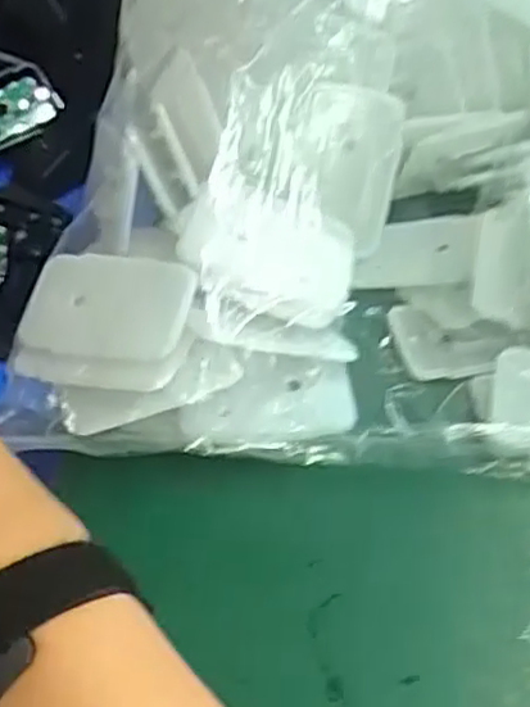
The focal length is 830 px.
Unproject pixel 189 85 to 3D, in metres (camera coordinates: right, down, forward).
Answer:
(-0.031, -0.107, 0.359)

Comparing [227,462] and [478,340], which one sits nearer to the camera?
[227,462]

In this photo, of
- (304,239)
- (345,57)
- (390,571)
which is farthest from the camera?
(345,57)

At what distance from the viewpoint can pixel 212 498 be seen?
0.997ft

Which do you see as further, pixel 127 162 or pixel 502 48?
pixel 502 48

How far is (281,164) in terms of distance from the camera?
0.331 metres

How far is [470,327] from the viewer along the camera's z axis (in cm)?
35.4

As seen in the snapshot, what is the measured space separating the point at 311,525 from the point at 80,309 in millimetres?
122

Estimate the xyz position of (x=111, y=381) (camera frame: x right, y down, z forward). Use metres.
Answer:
(-0.057, 0.011, 0.312)

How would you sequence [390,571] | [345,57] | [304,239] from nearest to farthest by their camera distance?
[390,571], [304,239], [345,57]

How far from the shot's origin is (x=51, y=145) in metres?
0.626

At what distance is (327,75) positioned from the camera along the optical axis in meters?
0.367

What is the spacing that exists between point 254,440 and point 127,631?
10.6cm

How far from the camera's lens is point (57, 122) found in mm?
626

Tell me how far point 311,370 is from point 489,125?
147 mm

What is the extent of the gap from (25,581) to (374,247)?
228mm

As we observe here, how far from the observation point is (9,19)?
27.34 inches

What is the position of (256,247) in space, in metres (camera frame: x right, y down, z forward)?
(-0.003, -0.039, 0.324)

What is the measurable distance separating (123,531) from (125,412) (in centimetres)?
4.4

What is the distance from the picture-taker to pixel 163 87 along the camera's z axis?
364 millimetres

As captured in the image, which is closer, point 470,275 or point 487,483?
point 487,483

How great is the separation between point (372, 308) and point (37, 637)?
8.57 inches

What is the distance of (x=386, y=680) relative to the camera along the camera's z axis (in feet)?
0.883
